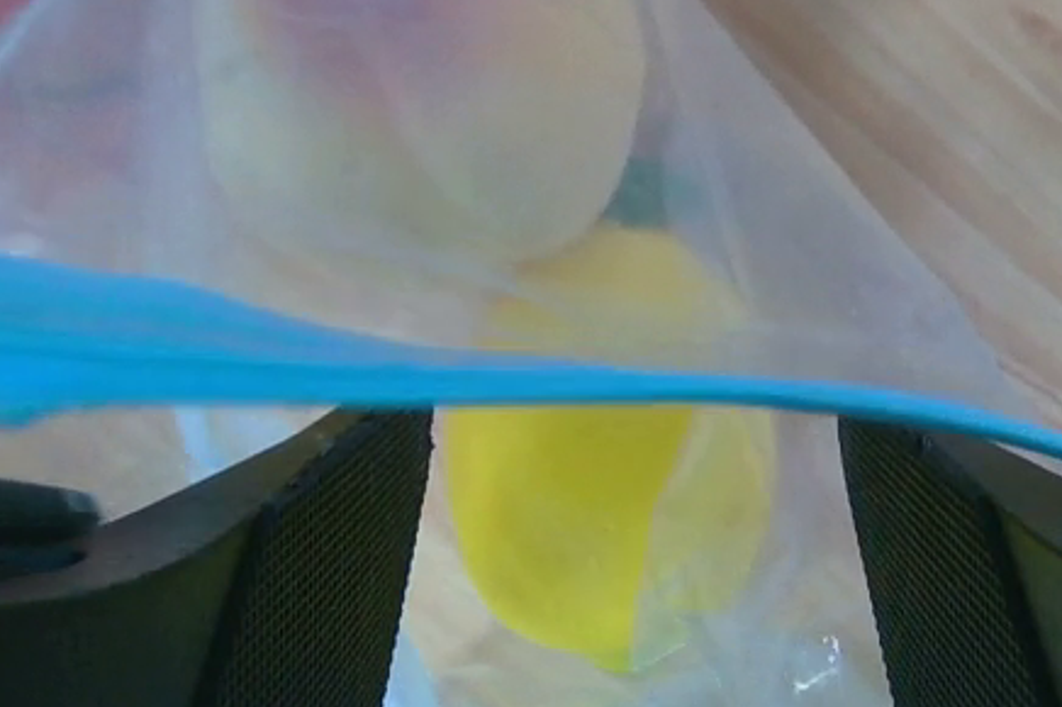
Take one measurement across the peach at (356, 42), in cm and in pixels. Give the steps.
Physical span ~ 9.9 cm
Edges: (196, 33), (644, 60)
Span in the image = sqrt((644 - 196)**2 + (60 - 33)**2) = 449 px
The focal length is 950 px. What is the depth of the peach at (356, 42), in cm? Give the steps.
Distance = focal length * physical span / span in the image = 950 * 9.9 / 449 = 20.9 cm
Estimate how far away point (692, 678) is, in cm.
23.4
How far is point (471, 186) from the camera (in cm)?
21.3
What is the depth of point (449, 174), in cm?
21.2
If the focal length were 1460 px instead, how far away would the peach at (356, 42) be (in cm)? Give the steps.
Distance = focal length * physical span / span in the image = 1460 * 9.9 / 449 = 32.2 cm
